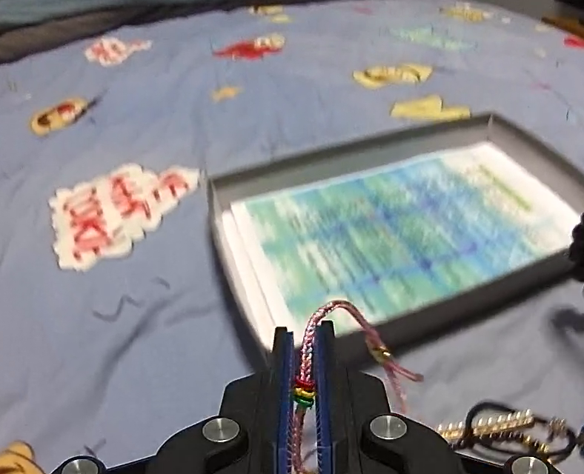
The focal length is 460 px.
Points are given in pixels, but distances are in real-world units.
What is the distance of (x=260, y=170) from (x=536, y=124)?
1.132 feet

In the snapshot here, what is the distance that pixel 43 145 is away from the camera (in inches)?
20.18

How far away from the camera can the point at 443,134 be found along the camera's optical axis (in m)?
0.421

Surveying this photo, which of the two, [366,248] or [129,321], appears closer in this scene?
[129,321]

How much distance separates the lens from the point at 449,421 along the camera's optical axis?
0.736ft

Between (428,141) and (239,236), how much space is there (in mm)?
205

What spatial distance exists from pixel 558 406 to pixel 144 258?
30.6cm

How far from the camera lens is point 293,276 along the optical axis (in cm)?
32.1

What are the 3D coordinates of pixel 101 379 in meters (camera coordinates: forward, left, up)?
(0.253, 0.117, -0.087)

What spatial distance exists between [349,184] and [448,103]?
234mm

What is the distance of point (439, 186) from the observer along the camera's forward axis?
390 millimetres

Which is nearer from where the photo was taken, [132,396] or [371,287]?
[132,396]

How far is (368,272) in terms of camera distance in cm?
31.9

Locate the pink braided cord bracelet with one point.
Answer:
[306,369]

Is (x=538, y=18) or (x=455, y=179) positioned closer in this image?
(x=455, y=179)

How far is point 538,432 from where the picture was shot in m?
0.208

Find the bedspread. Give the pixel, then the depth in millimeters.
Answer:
[10,302], 301 millimeters

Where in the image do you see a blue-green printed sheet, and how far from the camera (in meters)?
(402,228), 0.354 meters

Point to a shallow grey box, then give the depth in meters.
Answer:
[232,221], 0.375 meters

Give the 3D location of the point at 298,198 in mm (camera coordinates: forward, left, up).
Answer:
(394, -5, 33)

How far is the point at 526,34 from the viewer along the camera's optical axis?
2.707 feet
